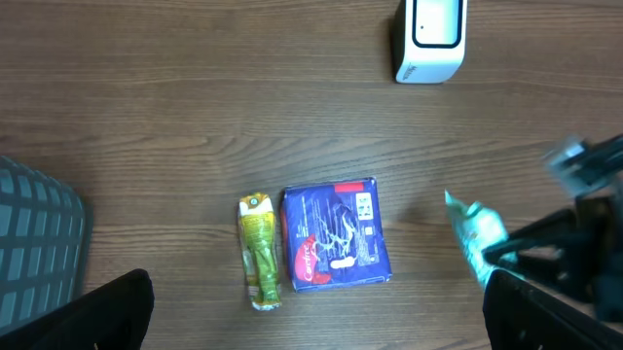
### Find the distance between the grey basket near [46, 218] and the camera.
Around 12.3 in

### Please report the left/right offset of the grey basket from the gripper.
Left 10.5 in

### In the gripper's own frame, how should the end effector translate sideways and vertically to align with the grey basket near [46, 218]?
Left 10.5 in, down 4.1 in

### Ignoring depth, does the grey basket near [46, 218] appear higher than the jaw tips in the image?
Yes

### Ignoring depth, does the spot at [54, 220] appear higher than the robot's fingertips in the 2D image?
Yes

